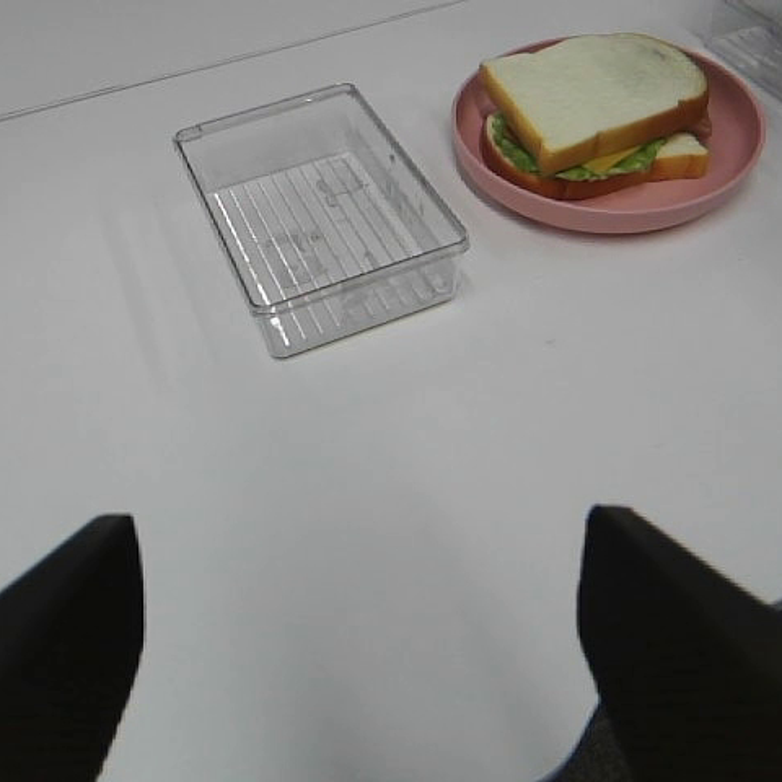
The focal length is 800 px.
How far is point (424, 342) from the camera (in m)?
0.475
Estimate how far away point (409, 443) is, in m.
0.429
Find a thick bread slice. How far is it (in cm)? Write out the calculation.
Location: (582, 98)
Edges: (506, 120), (696, 66)
Apparent size = sqrt((696 - 506)**2 + (120 - 66)**2) = 198 px
True size ~ 13.4 cm
Distance from the camera = focal length * true size / apparent size = 800 * 13.4 / 198 = 54.1 cm
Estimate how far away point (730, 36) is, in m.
0.649
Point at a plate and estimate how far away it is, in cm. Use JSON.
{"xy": [655, 204], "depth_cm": 53.3}
